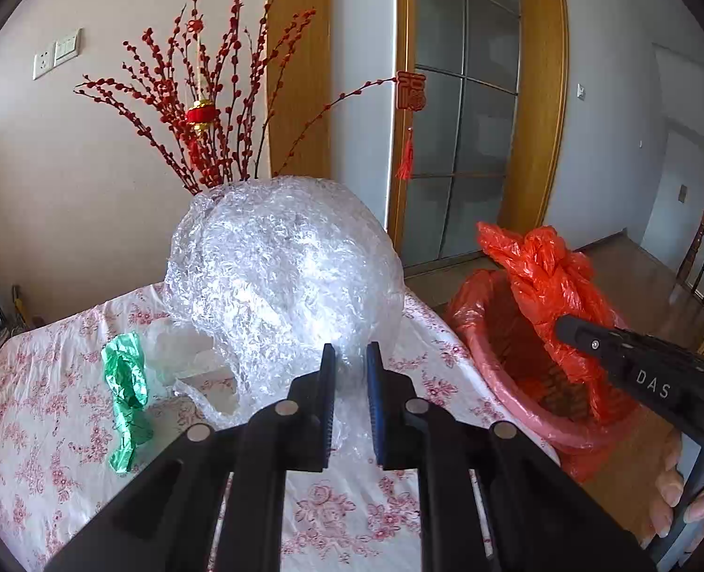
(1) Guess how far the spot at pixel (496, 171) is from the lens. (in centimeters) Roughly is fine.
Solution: Looks like 137 cm.
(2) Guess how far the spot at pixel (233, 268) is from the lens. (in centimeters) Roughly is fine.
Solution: Looks like 15 cm.
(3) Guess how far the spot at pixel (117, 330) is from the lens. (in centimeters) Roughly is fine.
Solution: Looks like 26 cm.
